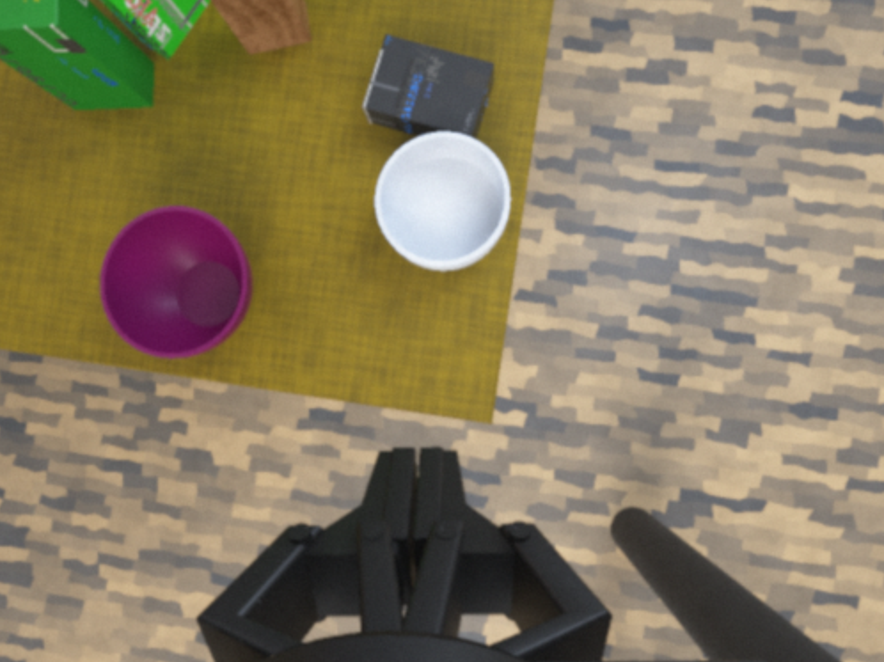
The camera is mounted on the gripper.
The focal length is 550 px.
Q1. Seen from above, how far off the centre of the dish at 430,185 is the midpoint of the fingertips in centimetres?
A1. 15 centimeters.

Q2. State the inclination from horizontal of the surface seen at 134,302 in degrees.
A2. 64°.

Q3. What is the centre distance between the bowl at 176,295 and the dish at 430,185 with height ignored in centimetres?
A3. 18 centimeters.

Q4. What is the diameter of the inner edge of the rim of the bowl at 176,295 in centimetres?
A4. 9 centimeters.

